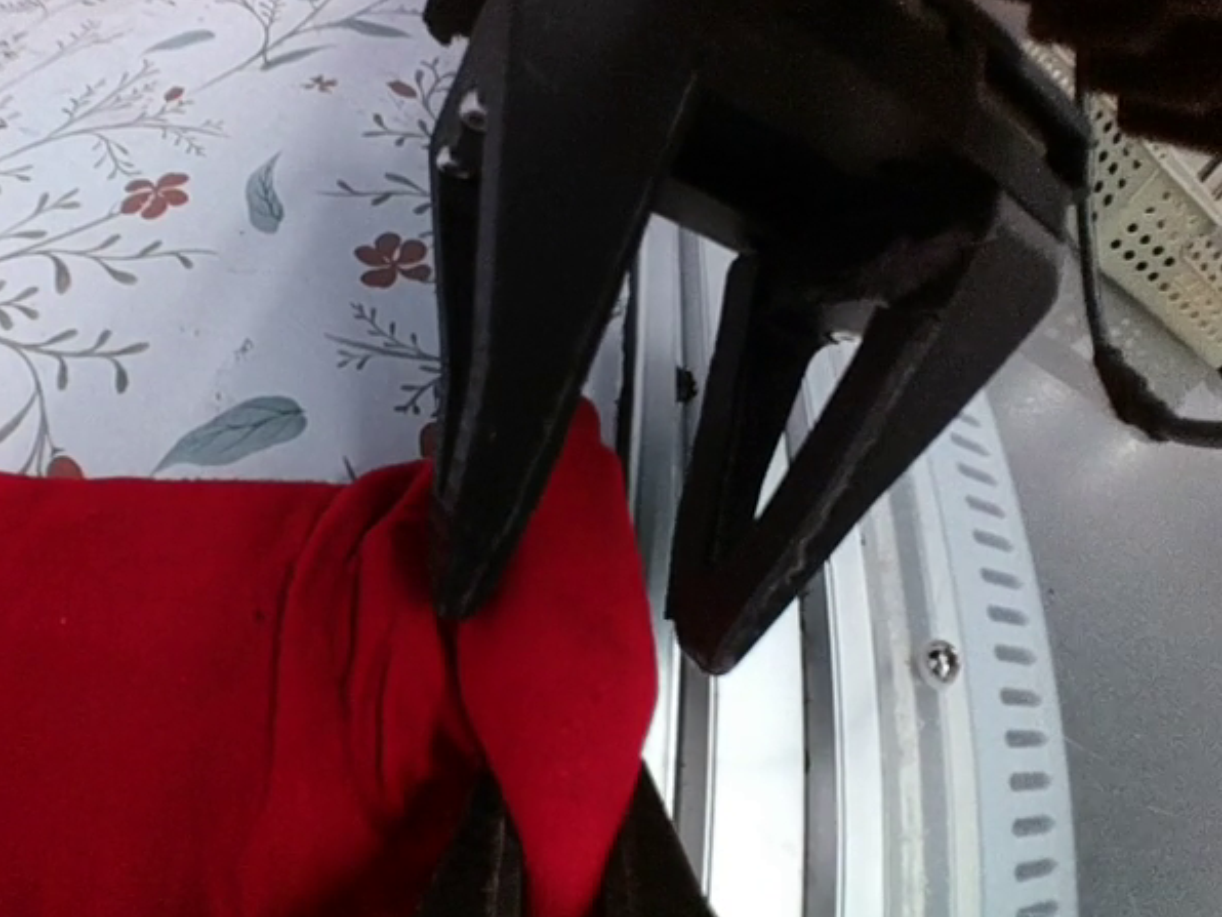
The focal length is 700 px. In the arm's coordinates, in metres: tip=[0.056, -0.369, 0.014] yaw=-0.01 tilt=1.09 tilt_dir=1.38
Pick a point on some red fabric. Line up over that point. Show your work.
Red fabric: at (117, 706)
Going straight down, the gripper lands at: (564, 783)
Gap right in the picture ~ -0.066 m
Gap up in the picture ~ 0.002 m
Picture right, in the arm's axes = (cos(yaw), sin(yaw)) = (cos(-0.01), sin(-0.01)) = (1.000, -0.010)
Picture up, in the arm's axes = (-sin(yaw), cos(yaw)) = (0.010, 1.000)
Move = gap right * picture right + gap up * picture up = -0.066 * (1.000, -0.010) + 0.002 * (0.010, 1.000) = (-0.066, 0.003) m
Goal = tip + move = (0.056, -0.369) + (-0.066, 0.003) = (-0.010, -0.366) m
Distance to move = sqrt((-0.066)**2 + 0.003**2) = 0.066 m
Lined up before the move (within 0.02 m)? 0.066 >= 0.02, so no
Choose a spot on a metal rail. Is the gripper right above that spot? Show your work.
Metal rail: at (739, 768)
Going straight down, the gripper lands at: (564, 783)
Gap right in the picture ~ 0.038 m
Gap up in the picture ~ 0.004 m
Picture right, in the arm's axes = (cos(yaw), sin(yaw)) = (cos(-0.01), sin(-0.01)) = (1.000, -0.010)
Picture up, in the arm's axes = (-sin(yaw), cos(yaw)) = (0.010, 1.000)
Move = gap right * picture right + gap up * picture up = 0.038 * (1.000, -0.010) + 0.004 * (0.010, 1.000) = (0.038, 0.004) m
Goal = tip + move = (0.056, -0.369) + (0.038, 0.004) = (0.094, -0.365) m
Distance to move = sqrt(0.038**2 + 0.004**2) = 0.038 m
Lined up (within 0.02 m)? 0.038 >= 0.02, so no
